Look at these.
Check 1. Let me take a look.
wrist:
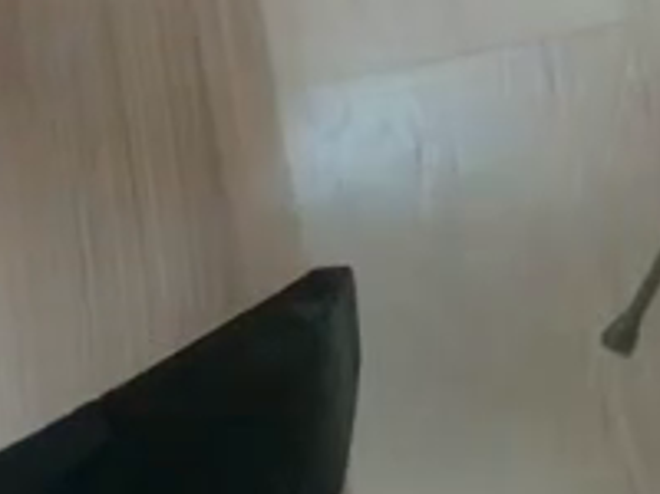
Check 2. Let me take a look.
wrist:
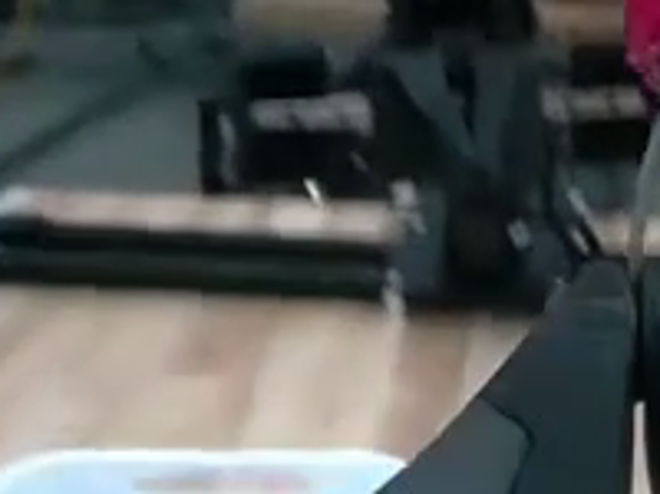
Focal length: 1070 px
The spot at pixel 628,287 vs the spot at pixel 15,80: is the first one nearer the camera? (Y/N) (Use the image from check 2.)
Y
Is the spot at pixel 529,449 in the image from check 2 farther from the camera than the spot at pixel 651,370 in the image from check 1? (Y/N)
N
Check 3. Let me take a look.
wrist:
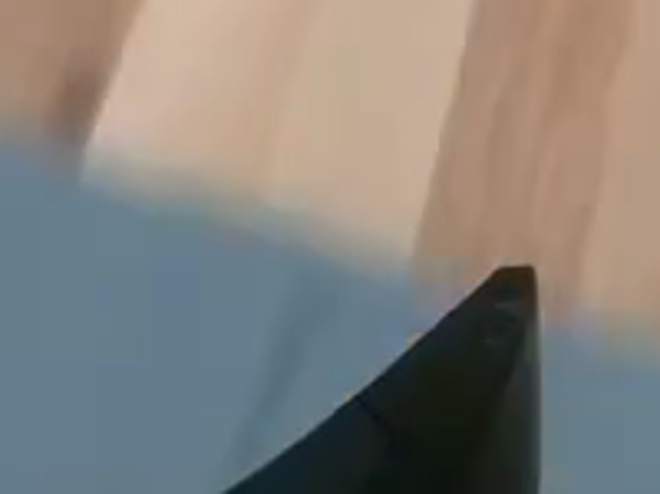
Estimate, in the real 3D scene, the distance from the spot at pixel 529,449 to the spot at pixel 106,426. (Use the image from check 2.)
57.3 cm
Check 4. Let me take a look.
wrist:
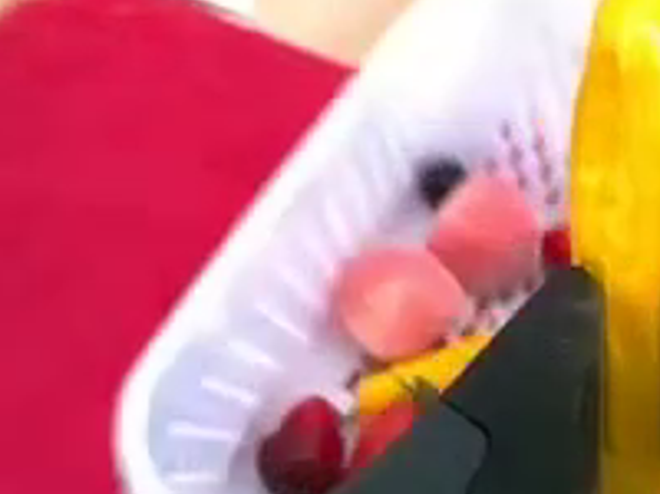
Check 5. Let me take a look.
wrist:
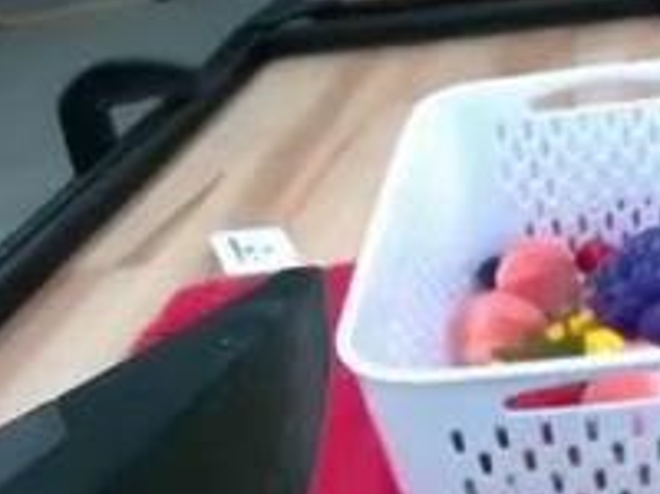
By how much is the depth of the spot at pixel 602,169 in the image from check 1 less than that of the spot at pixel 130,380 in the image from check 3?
15.4 cm
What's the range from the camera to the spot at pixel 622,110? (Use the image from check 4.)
9.9 cm
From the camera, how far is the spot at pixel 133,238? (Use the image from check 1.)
14.6 cm
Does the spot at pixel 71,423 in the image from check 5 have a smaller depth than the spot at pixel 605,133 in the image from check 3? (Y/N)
Y
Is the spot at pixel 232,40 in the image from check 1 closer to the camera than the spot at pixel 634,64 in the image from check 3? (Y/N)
Y
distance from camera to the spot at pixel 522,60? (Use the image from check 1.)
12.8 cm
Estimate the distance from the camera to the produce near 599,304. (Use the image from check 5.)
37.5 cm
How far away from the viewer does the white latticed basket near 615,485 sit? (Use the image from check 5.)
28.2 cm
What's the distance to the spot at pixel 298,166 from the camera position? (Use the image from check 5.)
65.0 cm
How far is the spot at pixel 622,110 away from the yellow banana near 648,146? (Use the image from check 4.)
0.4 cm
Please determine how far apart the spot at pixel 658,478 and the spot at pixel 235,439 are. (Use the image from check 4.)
16.8 cm
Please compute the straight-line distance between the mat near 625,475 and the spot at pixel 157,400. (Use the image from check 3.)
12.4 cm
